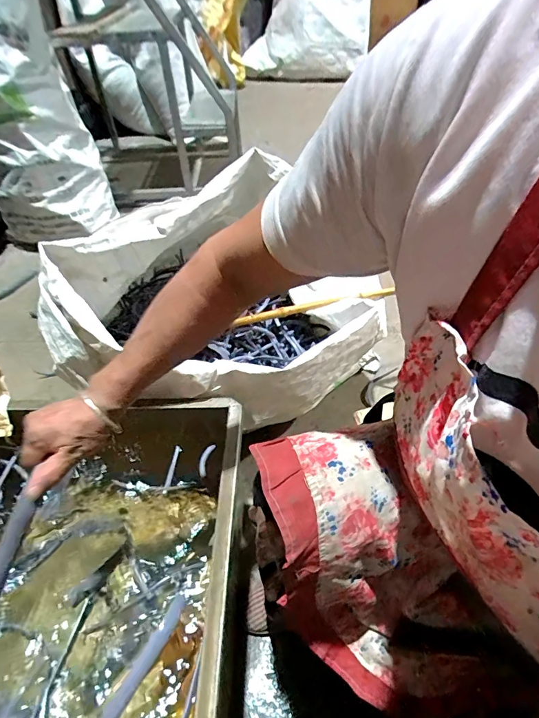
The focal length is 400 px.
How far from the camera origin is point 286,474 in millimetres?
283

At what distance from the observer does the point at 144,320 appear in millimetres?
421

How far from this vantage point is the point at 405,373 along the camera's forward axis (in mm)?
287

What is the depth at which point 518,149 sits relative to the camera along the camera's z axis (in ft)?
0.56

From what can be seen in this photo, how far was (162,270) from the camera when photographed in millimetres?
1033

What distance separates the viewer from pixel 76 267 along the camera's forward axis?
2.183 feet

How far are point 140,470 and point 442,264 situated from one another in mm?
567

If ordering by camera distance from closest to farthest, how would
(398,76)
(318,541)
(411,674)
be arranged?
(398,76)
(318,541)
(411,674)

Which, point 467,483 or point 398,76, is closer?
point 467,483

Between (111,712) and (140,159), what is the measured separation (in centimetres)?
248.1

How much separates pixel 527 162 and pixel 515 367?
8.4cm

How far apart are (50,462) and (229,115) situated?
1.81m

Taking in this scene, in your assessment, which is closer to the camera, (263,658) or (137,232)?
(263,658)

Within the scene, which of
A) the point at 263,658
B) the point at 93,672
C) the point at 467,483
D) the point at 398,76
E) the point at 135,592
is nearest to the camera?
the point at 467,483

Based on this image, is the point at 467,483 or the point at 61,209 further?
the point at 61,209

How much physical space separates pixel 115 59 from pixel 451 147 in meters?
2.77

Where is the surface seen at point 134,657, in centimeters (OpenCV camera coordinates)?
(-16.4, 36.3, 43.5)

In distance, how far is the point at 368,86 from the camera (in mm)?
224

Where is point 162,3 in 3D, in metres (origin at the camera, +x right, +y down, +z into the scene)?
(-0.499, -1.613, 2.136)

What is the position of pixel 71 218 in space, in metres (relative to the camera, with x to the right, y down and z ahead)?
(-0.729, -0.492, 1.570)

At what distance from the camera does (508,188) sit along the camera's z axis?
0.582 ft

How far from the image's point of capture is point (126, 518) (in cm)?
57.0

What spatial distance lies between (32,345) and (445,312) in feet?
4.29
